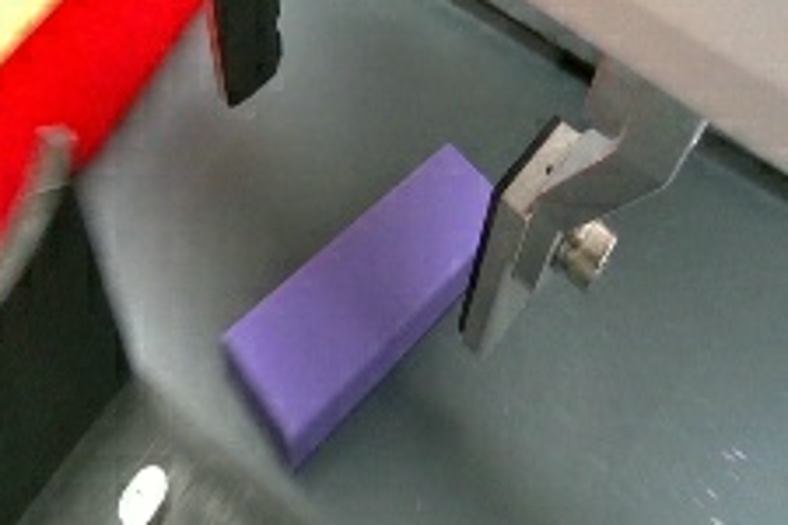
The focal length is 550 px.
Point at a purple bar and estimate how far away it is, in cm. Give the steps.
Pixel: (330, 330)
Opposite edges: (260, 401), (482, 178)
Size in pixels = √((482 - 260)² + (401 - 178)²) = 315 px
Real size ≈ 9.9 cm
Depth = focal length × real size / size in pixels = 550 × 9.9 / 315 = 17.3 cm
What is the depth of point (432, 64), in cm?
25.1
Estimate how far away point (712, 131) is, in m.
0.235
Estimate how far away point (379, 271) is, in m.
0.171
